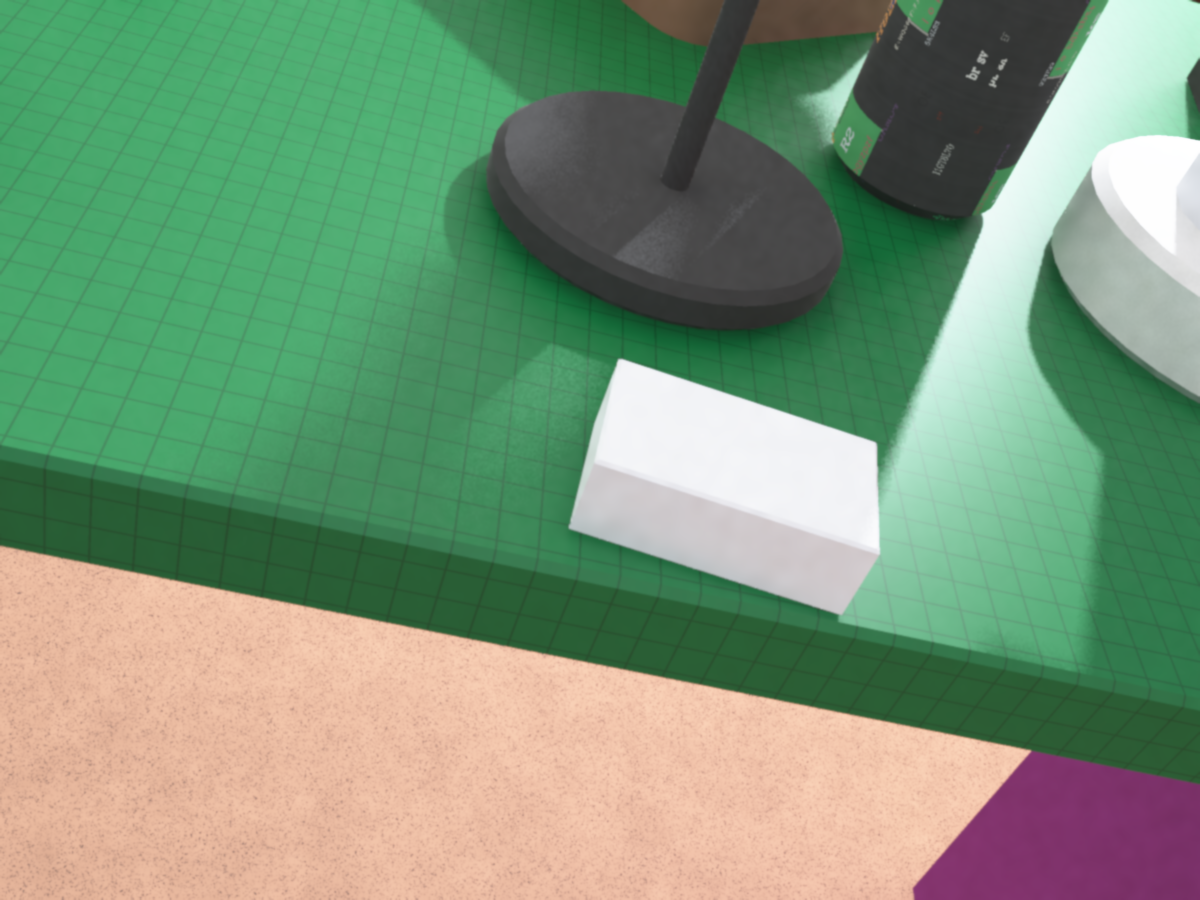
Range to the point at x=892, y=501?
Answer: 32.6 cm
Estimate how far the box @ x=730, y=488 lies from the point at x=955, y=20 in the physical scene.
Answer: 20.3 cm
At what distance from the camera does the box @ x=730, y=488 appear?
Answer: 27.7 cm
Distance between the point at x=892, y=501 and the point at x=609, y=105 please
Answer: 16.3 cm
